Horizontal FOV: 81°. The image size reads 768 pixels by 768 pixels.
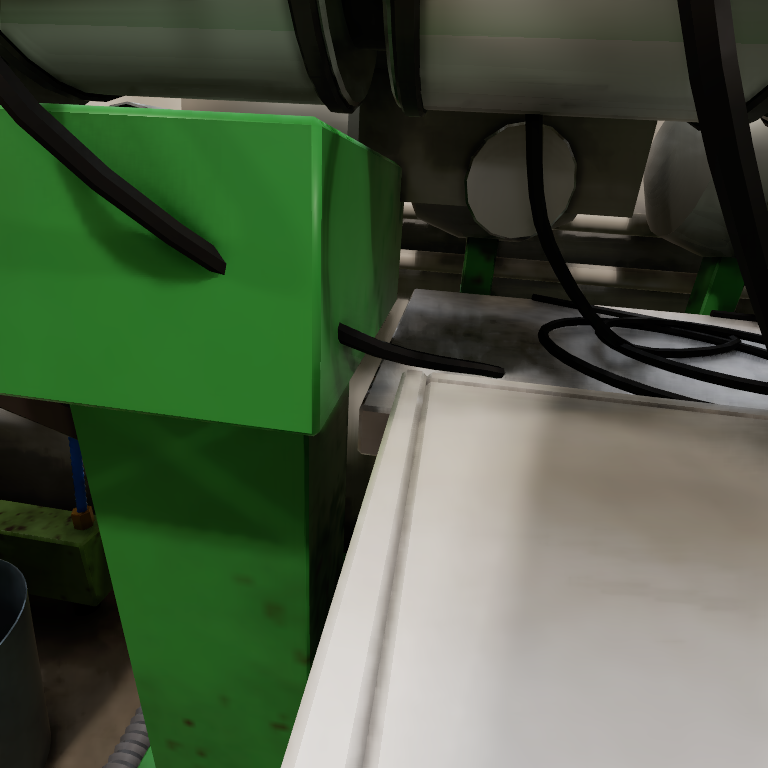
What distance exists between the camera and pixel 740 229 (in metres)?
0.131

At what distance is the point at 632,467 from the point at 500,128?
0.310 meters

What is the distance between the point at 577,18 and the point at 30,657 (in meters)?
1.065

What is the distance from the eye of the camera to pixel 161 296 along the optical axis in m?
0.191

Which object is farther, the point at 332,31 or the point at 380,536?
the point at 332,31

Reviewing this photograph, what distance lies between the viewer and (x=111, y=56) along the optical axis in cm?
23.1

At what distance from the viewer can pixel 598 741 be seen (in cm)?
8.9

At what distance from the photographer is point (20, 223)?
188 millimetres

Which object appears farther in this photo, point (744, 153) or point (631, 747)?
point (744, 153)

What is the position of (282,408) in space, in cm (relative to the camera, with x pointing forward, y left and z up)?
(20.3, 4.6, -1.1)

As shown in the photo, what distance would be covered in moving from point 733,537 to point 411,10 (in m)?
0.232

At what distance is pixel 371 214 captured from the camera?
0.900 feet

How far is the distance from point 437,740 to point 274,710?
1.617 ft

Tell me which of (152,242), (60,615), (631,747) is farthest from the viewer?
(60,615)

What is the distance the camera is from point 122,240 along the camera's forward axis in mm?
184

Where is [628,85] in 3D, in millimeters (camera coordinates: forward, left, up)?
(208, -114, 139)

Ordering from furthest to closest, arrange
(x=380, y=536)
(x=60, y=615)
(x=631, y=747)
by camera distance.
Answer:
(x=60, y=615)
(x=380, y=536)
(x=631, y=747)

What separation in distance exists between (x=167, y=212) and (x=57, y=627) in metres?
1.311

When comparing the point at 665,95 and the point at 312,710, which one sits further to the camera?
the point at 665,95

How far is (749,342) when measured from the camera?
533 mm

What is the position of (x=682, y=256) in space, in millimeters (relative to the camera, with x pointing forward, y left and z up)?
(906, -603, 258)

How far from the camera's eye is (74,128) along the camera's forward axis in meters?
0.170

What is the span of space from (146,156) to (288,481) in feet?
0.815
